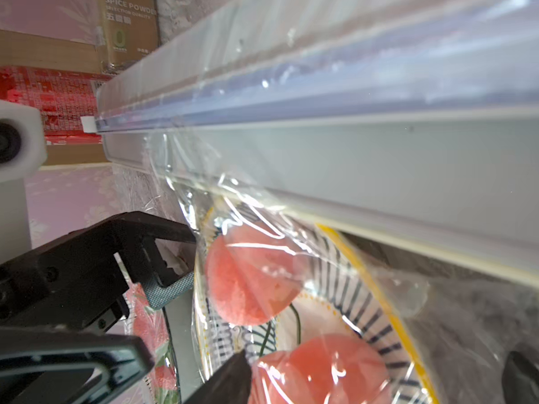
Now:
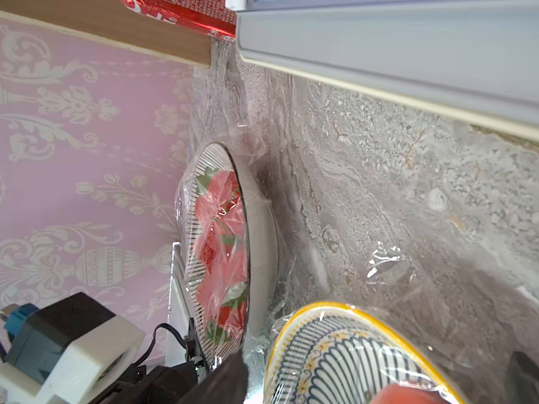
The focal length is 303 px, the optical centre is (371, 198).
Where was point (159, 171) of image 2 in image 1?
hidden
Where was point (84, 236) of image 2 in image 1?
hidden
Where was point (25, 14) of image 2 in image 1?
out of view
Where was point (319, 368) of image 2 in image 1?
hidden
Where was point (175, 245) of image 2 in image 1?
hidden
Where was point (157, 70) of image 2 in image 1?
[78, 178]
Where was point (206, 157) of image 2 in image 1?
hidden
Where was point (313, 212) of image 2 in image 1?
hidden
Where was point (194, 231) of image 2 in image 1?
hidden
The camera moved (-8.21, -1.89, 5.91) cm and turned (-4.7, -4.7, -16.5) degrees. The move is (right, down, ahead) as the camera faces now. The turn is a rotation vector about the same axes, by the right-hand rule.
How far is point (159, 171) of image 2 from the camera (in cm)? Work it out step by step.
Match in image 1: hidden, so can't triangulate
Estimated depth ≈ 58.9 cm
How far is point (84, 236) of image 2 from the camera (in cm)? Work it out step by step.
Match in image 1: hidden, so can't triangulate
Estimated depth ≈ 55.4 cm
